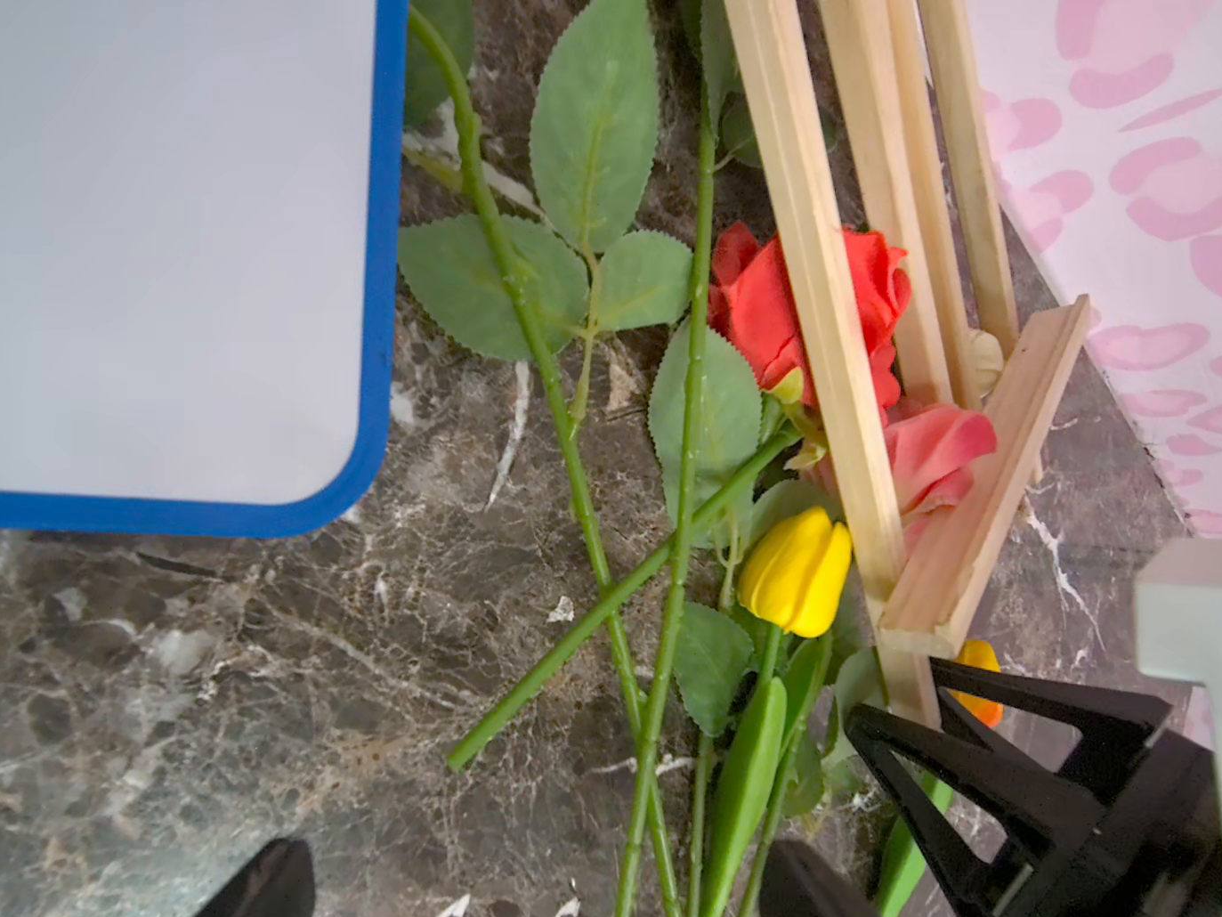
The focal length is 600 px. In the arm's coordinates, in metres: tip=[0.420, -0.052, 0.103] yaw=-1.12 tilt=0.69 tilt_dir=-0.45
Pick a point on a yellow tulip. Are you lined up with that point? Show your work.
Yellow tulip: pixel (800, 558)
Going straight down, the gripper lands at: (364, 705)
Offset right in the image ≈ 0.146 m
Offset up in the image ≈ 0.034 m
Image right, in the arm's axes = (cos(yaw), sin(yaw)) = (cos(-1.12), sin(-1.12)) = (0.436, -0.900)
Image up, in the arm's axes = (-sin(yaw), cos(yaw)) = (0.900, 0.436)
Move = offset right × image right + offset up × image up = 0.146 × (0.436, -0.900) + 0.034 × (0.900, 0.436) = (0.094, -0.117) m
Target = tip + move = (0.420, -0.052) + (0.094, -0.117) = (0.514, -0.169) m
Distance to move = √(0.094² + (-0.117)²) = 0.150 m
Lined up (within 0.02 m)? 0.150 ≥ 0.02, so no
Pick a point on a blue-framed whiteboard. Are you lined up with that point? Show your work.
Blue-framed whiteboard: pixel (47, 216)
Going straight down, the gripper lands at: (364, 705)
Offset right in the image ≈ -0.061 m
Offset up in the image ≈ 0.099 m
Image right, in the arm's axes = (cos(yaw), sin(yaw)) = (cos(-1.12), sin(-1.12)) = (0.436, -0.900)
Image up, in the arm's axes = (-sin(yaw), cos(yaw)) = (0.900, 0.436)
Move = offset right × image right + offset up × image up = -0.061 × (0.436, -0.900) + 0.099 × (0.900, 0.436) = (0.063, 0.098) m
Target = tip + move = (0.420, -0.052) + (0.063, 0.098) = (0.483, 0.046) m
Distance to move = √(0.063² + 0.098²) = 0.117 m
Lined up (within 0.02 m)? 0.117 ≥ 0.02, so no
